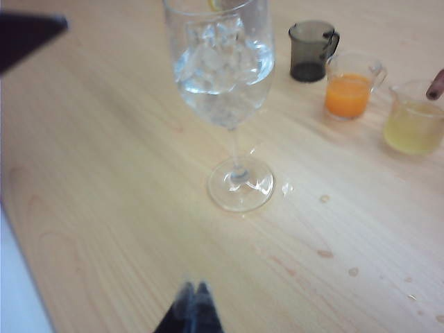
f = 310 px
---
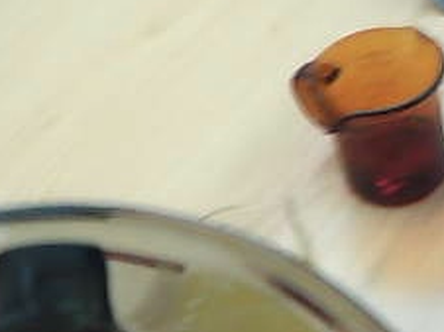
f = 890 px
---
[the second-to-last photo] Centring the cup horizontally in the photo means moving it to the left.
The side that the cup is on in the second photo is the right.
